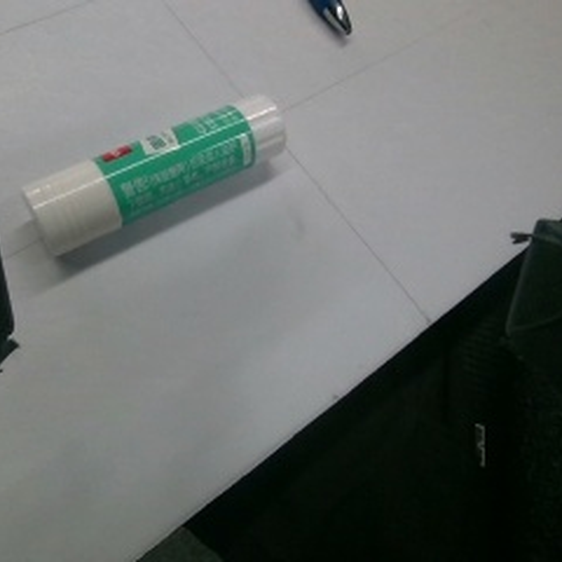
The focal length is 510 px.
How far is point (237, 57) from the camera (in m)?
0.23
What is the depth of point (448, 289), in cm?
20.2
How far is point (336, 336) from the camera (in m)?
0.19
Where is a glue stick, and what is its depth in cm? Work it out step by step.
Location: (113, 188)
Edge pixels: (38, 222), (280, 115)
Apparent size = √((280 - 38)² + (222 - 115)²) = 265 px
Real size ≈ 9.5 cm
Distance = focal length × real size / apparent size = 510 × 9.5 / 265 = 18.3 cm
